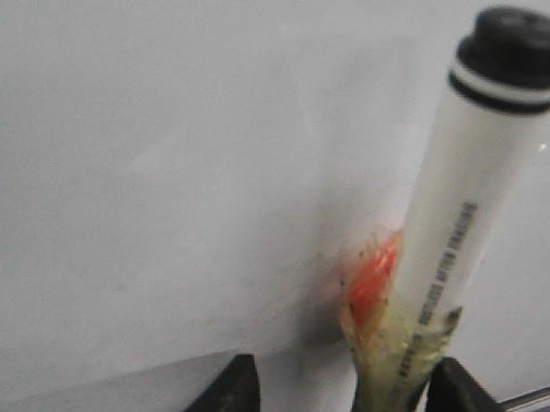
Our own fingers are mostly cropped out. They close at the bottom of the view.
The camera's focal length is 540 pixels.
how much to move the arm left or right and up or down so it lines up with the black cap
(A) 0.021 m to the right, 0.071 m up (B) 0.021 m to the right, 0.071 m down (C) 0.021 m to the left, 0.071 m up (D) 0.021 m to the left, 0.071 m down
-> A
